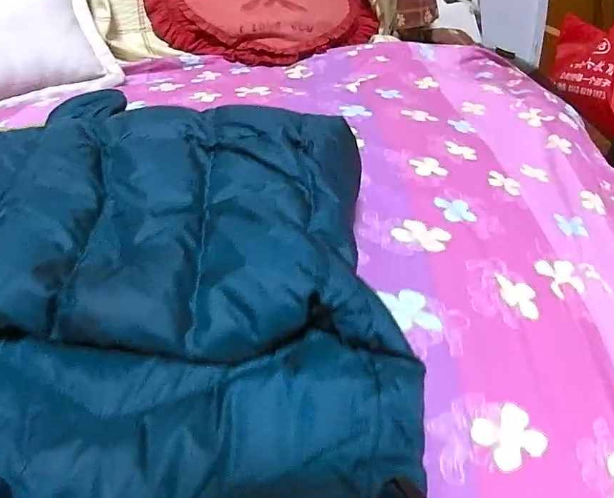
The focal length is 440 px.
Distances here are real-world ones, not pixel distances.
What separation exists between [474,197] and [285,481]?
1.008 ft

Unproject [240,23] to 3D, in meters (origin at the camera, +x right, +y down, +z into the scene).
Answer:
(-0.094, -0.436, 0.755)

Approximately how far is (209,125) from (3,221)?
0.136 metres

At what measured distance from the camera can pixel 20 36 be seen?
54.6 cm

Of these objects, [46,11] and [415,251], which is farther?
[46,11]

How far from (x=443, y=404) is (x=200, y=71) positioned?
685mm

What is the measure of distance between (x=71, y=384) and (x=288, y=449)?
3.74 inches

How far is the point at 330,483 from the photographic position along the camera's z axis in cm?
13.8

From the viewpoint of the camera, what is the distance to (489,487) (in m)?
0.168

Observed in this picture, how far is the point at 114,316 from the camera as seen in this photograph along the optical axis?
166 mm

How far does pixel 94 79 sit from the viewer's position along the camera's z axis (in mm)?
616

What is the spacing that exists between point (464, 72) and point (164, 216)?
690 millimetres

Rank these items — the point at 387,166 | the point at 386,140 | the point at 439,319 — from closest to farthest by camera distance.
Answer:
the point at 439,319 → the point at 387,166 → the point at 386,140

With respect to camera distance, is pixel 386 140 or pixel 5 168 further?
pixel 386 140

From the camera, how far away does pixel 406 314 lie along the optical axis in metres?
0.246

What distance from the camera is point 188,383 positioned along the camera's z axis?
0.546 ft

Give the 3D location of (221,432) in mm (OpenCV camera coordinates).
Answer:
(-30, 67, 149)

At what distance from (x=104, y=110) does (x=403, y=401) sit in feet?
1.194

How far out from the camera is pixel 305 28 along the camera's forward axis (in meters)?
0.771

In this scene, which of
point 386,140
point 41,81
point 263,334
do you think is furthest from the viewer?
point 41,81

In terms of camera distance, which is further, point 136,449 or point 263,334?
point 263,334

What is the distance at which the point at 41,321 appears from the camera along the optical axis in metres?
0.162

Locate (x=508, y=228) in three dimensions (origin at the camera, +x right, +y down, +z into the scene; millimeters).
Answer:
(168, -25, 338)
